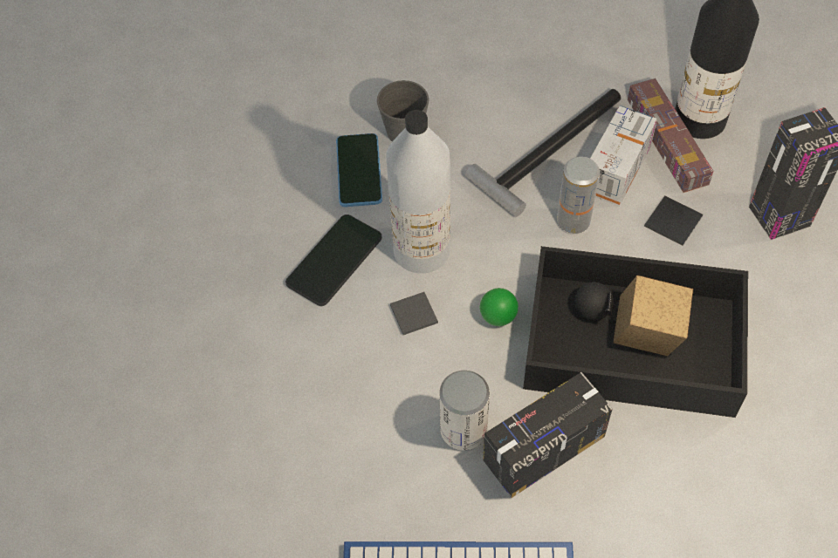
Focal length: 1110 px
whats closer to the camera the box at pixel x=546, y=434 or the tile at pixel x=673, y=221
Answer:
The box.
what's the real distance the phone at pixel x=333, y=260 to the box at pixel x=546, y=434
[m]
Answer:
About 0.46 m.
camera to the point at x=595, y=112 distance pls
[m]
Answer:
About 1.84 m.
I want to know how far the ball at pixel x=592, y=301 is from the camera. [m]
Answer:
About 1.60 m.
